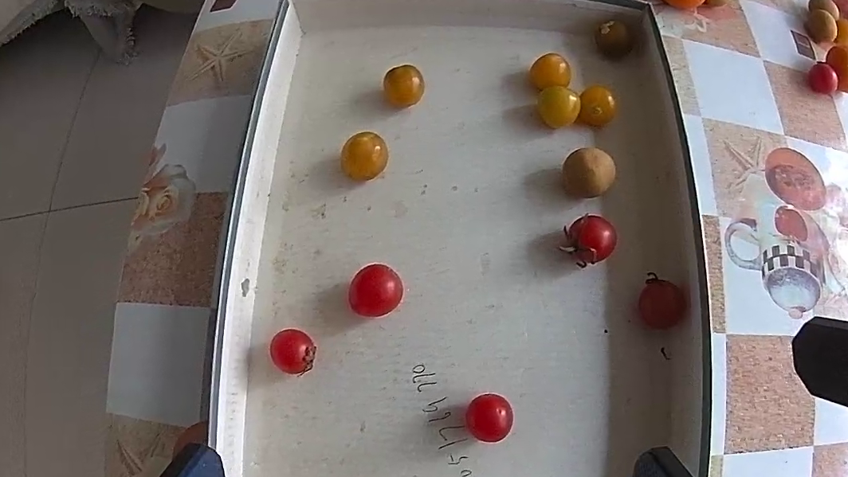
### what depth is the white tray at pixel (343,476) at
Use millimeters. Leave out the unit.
211

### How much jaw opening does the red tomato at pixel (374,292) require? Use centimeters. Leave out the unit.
2.4

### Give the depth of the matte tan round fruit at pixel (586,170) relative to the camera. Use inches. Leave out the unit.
8.3

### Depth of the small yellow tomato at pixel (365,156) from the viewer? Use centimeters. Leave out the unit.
22.2

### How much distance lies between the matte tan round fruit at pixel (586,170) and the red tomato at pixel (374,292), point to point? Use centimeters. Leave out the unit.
11.1

